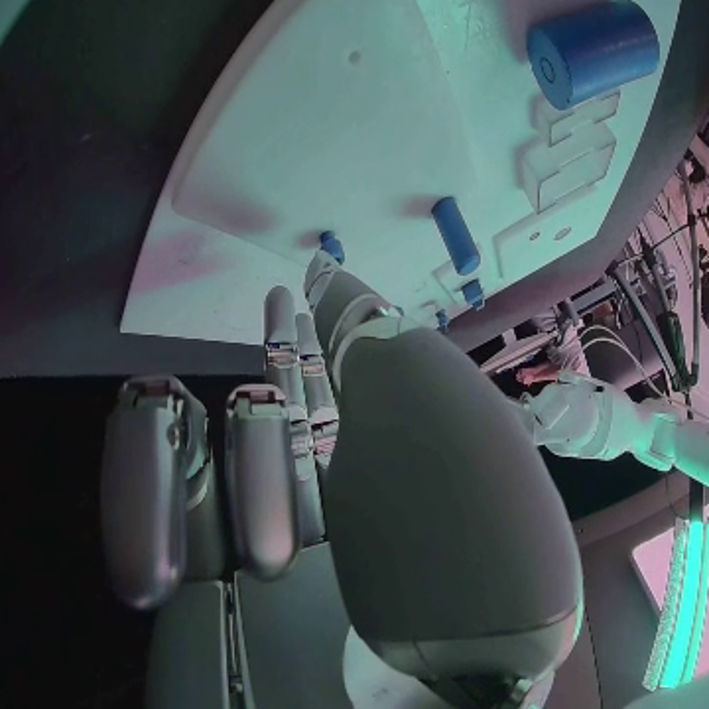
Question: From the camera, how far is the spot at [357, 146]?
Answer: 4.5 inches or so.

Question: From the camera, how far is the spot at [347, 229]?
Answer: 6.4 inches or so.

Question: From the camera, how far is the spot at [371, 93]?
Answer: 3.7 inches or so.

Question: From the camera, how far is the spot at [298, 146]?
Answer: 4.1 inches or so.

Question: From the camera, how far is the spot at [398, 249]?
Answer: 7.9 inches or so.

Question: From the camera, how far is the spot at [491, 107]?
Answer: 4.2 inches or so.

